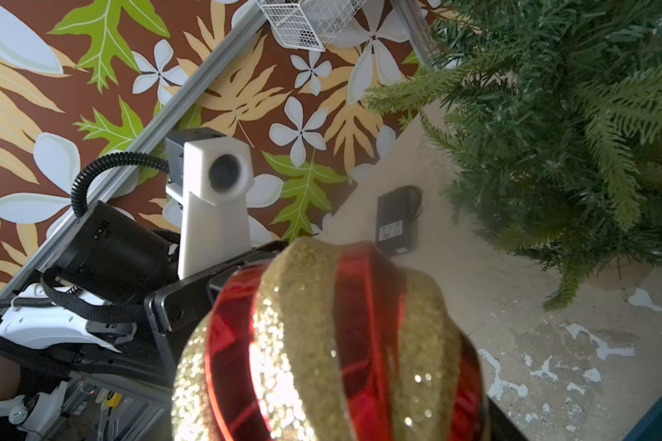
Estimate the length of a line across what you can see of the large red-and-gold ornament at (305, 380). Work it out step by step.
True span ≈ 6.5 cm
Edges: (175, 380), (481, 380)
Span in pixels = 481 − 175 = 306 px
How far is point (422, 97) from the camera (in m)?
0.255
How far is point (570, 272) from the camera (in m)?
0.234
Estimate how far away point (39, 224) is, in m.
0.600
